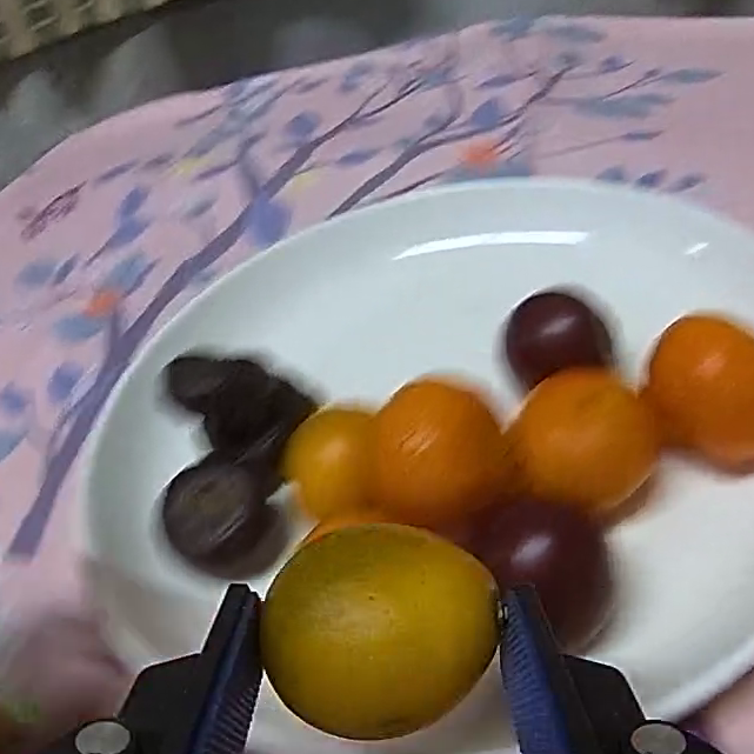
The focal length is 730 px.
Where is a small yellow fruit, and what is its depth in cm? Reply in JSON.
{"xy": [381, 615], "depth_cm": 10.7}
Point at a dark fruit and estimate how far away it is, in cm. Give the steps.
Location: (552, 334)
Endpoints: (504, 349), (605, 322)
Size in the image = √((605 − 504)² + (349 − 322)²) = 105 px
Physical size ≈ 3.3 cm
Depth = focal length × physical size ÷ size in the image = 730 × 3.3 ÷ 105 = 22.9 cm
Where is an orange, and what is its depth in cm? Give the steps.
Location: (585, 440)
Endpoints: (531, 392), (633, 494)
Size in the image = √((633 − 531)² + (494 − 392)²) = 144 px
Physical size ≈ 4.0 cm
Depth = focal length × physical size ÷ size in the image = 730 × 4.0 ÷ 144 = 20.3 cm
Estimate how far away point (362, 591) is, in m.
0.109
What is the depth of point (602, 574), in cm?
15.9
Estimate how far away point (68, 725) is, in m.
0.200
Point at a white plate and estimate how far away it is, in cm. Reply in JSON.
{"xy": [381, 297], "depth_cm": 30.8}
